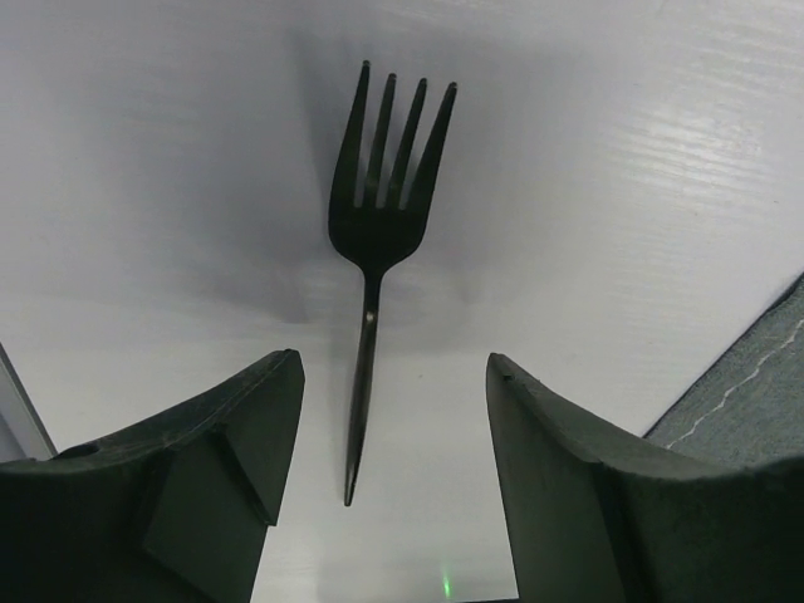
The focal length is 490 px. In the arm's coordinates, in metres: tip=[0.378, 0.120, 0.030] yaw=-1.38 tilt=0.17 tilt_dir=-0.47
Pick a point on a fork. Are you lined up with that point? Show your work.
Fork: at (374, 235)
Going straight down, the gripper lands at: (388, 317)
Gap right in the image ≈ -0.003 m
Gap up in the image ≈ 0.036 m
Image right, in the arm's axes = (cos(yaw), sin(yaw)) = (cos(-1.38), sin(-1.38)) = (0.190, -0.982)
Image up, in the arm's axes = (-sin(yaw), cos(yaw)) = (0.982, 0.190)
Move = gap right · image right + gap up · image up = -0.003 · (0.190, -0.982) + 0.036 · (0.982, 0.190) = (0.035, 0.010) m
Goal = tip + move = (0.378, 0.120) + (0.035, 0.010) = (0.413, 0.130) m
Distance to move = √(0.035² + 0.010²) = 0.036 m
Lined up (within 0.02 m)? 0.036 ≥ 0.02, so no
